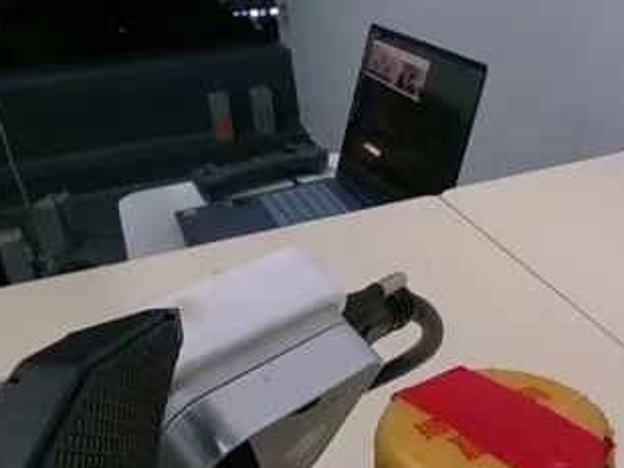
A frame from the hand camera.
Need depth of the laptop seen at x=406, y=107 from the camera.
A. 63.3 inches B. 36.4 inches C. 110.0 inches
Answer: B
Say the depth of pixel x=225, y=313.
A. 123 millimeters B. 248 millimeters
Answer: A
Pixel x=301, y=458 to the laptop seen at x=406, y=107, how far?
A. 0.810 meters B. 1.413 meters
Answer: A
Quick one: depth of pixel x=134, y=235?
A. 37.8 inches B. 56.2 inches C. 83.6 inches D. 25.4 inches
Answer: A
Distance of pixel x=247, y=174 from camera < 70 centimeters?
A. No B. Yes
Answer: A
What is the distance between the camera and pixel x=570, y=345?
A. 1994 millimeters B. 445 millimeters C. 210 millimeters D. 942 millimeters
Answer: B
